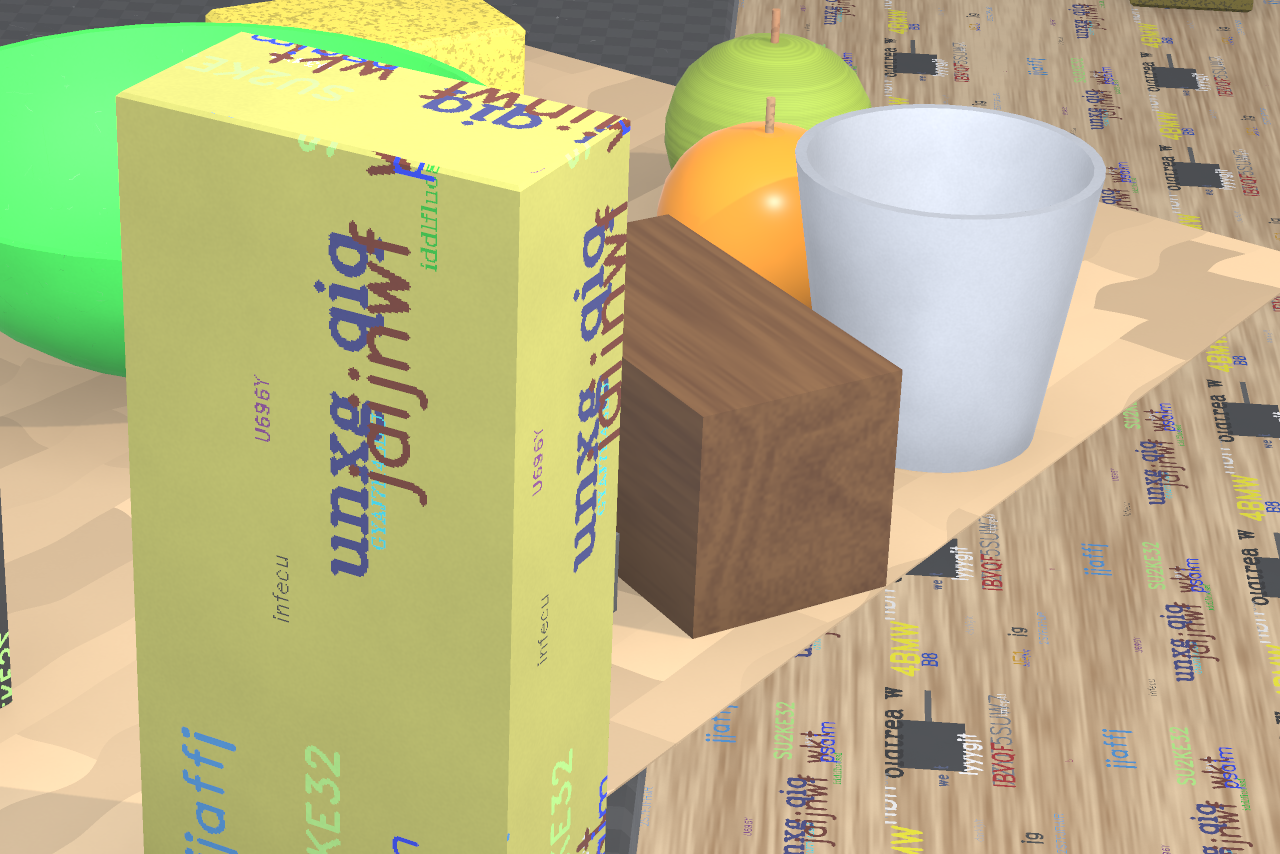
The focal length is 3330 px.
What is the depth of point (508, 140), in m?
0.587
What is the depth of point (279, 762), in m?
0.646
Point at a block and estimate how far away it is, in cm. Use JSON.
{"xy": [745, 441], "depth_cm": 77.1}
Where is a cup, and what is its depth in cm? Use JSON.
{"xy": [950, 271], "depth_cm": 83.4}
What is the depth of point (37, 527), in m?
0.826
